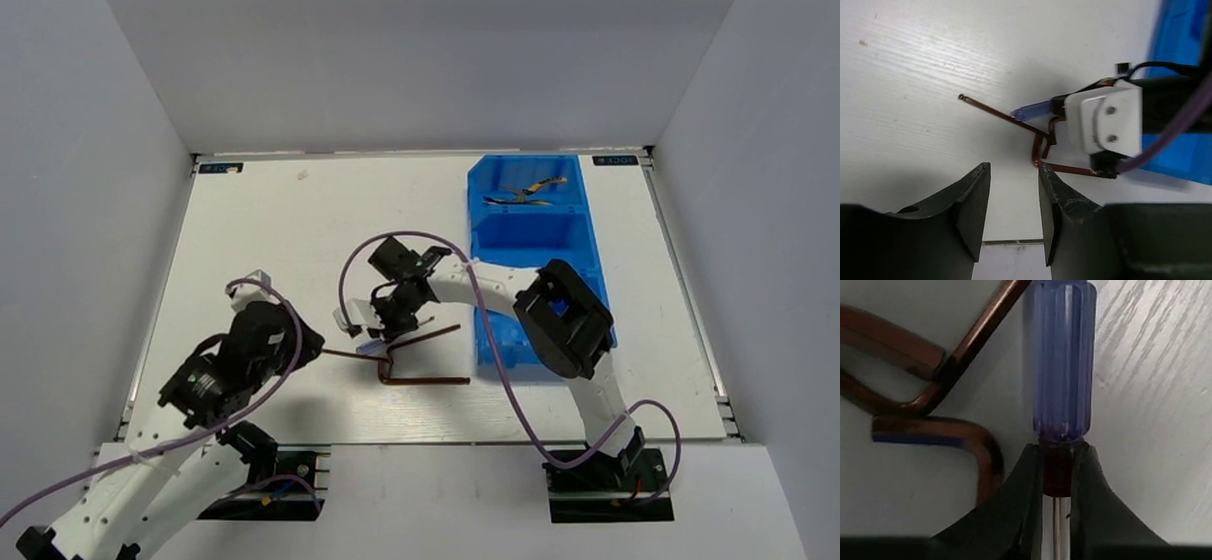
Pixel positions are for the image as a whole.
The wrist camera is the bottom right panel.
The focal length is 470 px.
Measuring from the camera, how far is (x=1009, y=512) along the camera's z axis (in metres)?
0.092

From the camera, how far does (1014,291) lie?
0.137 m

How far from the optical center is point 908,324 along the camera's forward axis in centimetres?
14.3

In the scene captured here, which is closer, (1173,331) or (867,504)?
(1173,331)

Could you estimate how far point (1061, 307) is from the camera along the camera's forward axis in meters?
0.127

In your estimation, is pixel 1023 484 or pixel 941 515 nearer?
pixel 1023 484

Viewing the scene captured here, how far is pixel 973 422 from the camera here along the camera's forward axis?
0.149 m

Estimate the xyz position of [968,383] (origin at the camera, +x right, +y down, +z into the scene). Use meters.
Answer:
(-0.017, -0.011, 0.147)

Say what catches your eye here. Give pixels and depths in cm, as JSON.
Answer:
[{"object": "thin blue-handled screwdriver", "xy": [1063, 350], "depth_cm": 13.0}]

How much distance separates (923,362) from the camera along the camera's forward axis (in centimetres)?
14.1

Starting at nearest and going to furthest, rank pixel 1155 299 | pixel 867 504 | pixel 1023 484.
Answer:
pixel 1023 484 → pixel 1155 299 → pixel 867 504

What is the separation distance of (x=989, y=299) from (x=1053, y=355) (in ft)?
0.089

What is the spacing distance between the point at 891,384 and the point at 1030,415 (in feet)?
0.142

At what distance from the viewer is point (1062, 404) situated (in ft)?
0.438

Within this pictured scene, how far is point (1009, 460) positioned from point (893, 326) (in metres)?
0.054

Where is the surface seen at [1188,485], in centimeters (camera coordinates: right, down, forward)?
(5.7, 2.3, 15.7)

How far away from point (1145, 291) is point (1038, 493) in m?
0.072

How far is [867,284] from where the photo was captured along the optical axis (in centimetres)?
13.9
